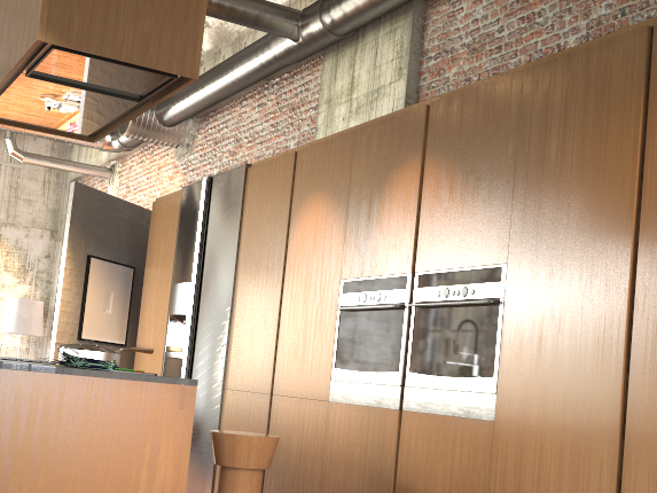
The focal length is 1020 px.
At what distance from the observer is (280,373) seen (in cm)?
724

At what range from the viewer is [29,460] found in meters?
3.82

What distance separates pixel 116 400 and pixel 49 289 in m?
14.1

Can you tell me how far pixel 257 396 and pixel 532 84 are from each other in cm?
344

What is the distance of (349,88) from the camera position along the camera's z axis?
8.75 meters

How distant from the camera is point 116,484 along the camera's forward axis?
13.0 ft

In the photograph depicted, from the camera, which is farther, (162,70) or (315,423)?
(315,423)

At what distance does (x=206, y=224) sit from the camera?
8966mm

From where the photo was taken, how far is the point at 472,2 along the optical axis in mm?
7445

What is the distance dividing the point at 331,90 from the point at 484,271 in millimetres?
4138

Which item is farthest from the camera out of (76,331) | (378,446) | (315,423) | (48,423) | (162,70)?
(76,331)

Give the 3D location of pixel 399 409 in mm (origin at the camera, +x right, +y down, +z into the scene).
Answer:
(412, 946, 5831)

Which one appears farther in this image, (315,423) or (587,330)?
(315,423)

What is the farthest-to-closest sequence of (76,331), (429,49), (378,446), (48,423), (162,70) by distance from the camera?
(76,331), (429,49), (378,446), (162,70), (48,423)

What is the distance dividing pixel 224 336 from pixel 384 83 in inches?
95.0

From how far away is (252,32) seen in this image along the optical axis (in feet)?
35.9

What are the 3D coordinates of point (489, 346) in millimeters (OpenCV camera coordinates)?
(819, 512, 5137)

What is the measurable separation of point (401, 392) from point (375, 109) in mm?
3121

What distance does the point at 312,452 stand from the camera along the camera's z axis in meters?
6.64

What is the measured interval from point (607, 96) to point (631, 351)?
119 cm

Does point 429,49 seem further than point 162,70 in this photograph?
Yes

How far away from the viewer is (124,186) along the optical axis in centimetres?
1489

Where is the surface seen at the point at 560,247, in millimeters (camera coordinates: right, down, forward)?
(1093, 3, 4763)
